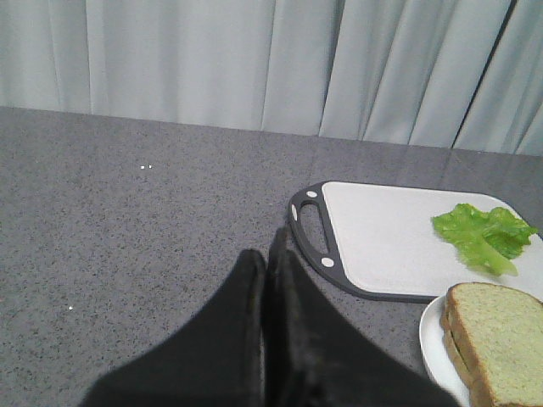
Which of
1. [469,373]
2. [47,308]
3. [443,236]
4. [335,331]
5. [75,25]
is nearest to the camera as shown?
[335,331]

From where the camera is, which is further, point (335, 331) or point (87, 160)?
point (87, 160)

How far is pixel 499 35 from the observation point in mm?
737

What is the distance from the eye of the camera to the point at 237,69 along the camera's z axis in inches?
29.08

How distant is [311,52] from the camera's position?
72.7cm

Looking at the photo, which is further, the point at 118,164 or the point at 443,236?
the point at 118,164

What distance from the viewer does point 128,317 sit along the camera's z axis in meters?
0.399

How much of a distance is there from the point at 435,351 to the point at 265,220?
0.828 ft

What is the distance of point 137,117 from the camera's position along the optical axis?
0.782 metres

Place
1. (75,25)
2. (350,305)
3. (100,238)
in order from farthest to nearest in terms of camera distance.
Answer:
(75,25), (100,238), (350,305)

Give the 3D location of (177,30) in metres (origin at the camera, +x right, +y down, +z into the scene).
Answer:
(-0.158, -0.257, 0.700)

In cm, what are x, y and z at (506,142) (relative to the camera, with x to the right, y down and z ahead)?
(48.0, -8.7, 85.8)

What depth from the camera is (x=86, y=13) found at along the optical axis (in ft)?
2.218

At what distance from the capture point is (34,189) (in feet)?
1.822

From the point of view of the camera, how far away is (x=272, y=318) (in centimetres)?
10.5

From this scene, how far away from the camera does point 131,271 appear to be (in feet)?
1.474

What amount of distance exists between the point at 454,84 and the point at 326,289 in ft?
1.684

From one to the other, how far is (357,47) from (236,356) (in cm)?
72.5

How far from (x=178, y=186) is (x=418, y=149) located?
0.487 m

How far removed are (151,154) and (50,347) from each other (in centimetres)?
36.5

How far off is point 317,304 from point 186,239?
0.434 metres

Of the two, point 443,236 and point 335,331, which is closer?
point 335,331

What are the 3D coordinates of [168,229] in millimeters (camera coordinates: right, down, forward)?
(-129, 56, 518)
